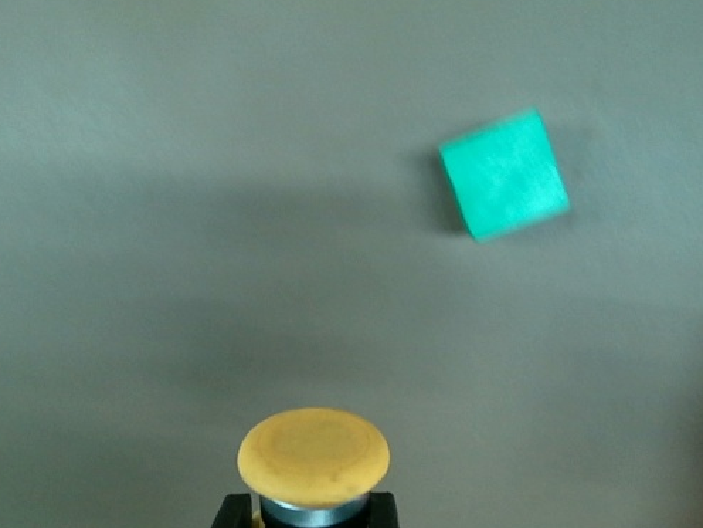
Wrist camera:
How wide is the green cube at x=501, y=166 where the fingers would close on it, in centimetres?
5 cm.
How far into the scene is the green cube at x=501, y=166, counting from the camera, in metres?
0.27 m.
